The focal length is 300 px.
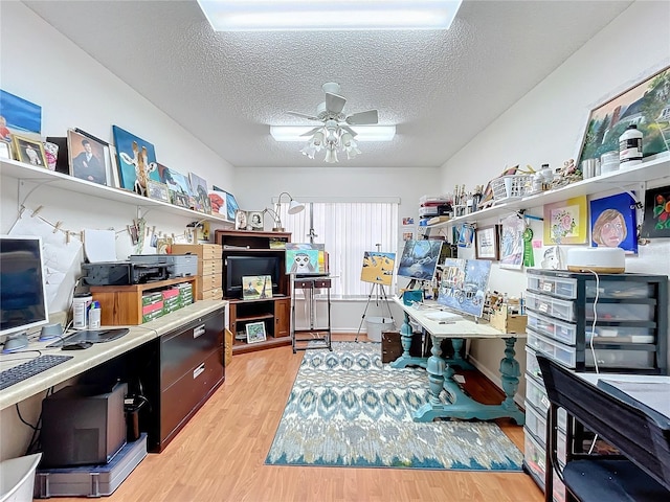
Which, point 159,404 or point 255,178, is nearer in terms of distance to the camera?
point 159,404

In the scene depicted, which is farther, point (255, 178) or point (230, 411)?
point (255, 178)

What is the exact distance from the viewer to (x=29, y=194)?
5.51 feet

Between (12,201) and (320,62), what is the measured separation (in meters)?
1.98

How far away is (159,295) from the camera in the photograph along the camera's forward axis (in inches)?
89.0

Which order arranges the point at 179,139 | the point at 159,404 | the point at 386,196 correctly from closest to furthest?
the point at 159,404, the point at 179,139, the point at 386,196

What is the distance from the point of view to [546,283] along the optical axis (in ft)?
5.50

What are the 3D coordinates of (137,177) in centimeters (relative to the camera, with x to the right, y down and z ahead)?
(-159, -59, 238)

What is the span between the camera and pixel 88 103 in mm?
2045

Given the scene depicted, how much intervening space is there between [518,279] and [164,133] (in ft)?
11.6

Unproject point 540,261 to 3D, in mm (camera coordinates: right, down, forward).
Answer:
(1566, 84, 2256)

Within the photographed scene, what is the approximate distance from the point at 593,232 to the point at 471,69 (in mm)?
1343

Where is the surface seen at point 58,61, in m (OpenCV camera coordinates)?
(-1.70, -1.17, 1.82)

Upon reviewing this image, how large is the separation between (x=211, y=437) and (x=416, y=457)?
1.41 metres

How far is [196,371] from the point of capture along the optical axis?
2.41 m

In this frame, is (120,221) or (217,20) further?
(120,221)

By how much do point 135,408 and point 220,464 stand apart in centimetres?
63

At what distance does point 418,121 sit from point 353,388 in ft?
8.83

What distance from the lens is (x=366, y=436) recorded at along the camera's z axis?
2.12 meters

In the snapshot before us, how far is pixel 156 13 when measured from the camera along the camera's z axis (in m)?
1.63

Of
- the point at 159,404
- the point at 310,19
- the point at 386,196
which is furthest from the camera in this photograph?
the point at 386,196

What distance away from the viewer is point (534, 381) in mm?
1770

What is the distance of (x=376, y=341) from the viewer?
4309 millimetres
